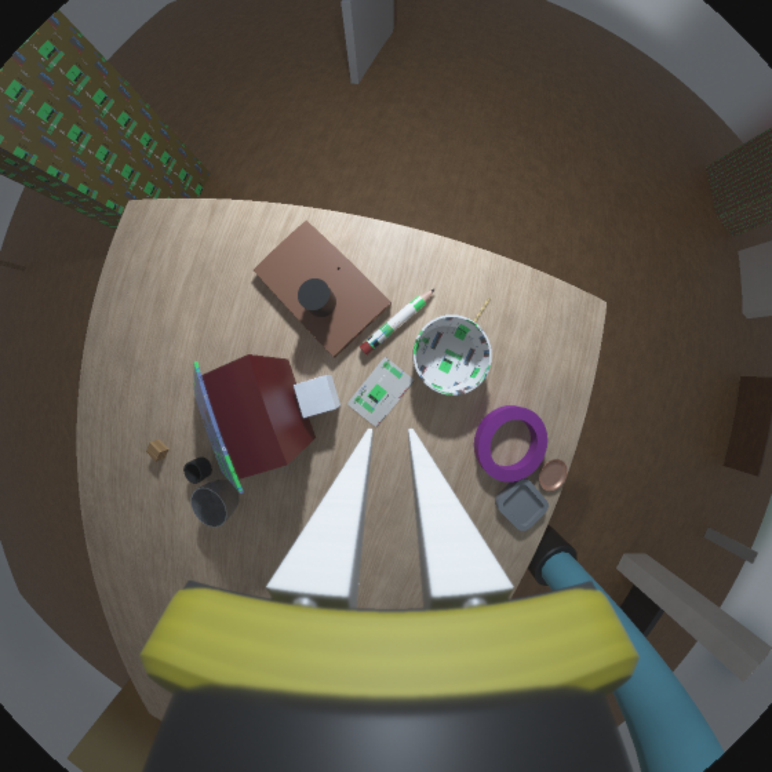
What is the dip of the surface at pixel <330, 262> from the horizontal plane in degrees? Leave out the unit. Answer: 1
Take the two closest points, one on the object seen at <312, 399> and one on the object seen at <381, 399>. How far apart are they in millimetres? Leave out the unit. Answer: 11
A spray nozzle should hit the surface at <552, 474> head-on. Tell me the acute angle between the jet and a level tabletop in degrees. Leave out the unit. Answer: 90
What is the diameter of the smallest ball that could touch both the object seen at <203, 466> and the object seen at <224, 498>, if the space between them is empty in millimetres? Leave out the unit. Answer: 8
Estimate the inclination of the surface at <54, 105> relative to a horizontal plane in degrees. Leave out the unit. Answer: 90
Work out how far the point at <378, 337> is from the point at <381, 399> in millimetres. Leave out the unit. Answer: 87
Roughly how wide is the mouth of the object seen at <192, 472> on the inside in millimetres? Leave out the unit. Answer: 31
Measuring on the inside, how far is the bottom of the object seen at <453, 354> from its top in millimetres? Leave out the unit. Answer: 44
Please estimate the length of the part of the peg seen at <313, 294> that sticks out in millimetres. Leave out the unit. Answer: 51
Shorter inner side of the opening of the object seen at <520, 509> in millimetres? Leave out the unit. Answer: 48
